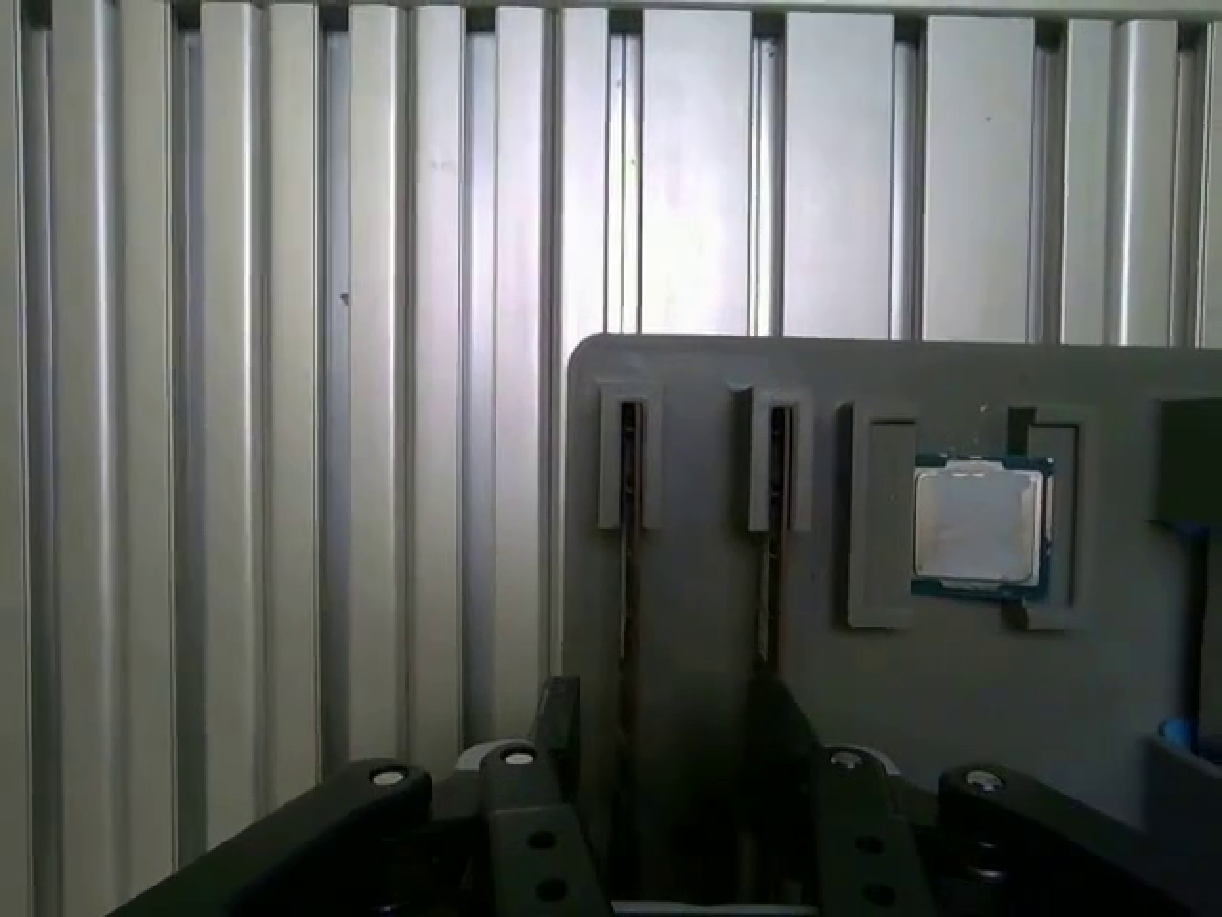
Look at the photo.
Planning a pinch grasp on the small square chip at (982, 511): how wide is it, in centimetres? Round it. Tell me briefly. The small square chip at (982, 511) is roughly 3 centimetres across.
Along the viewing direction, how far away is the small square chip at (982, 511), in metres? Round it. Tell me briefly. In this image, the depth of the small square chip at (982, 511) is roughly 0.19 metres.
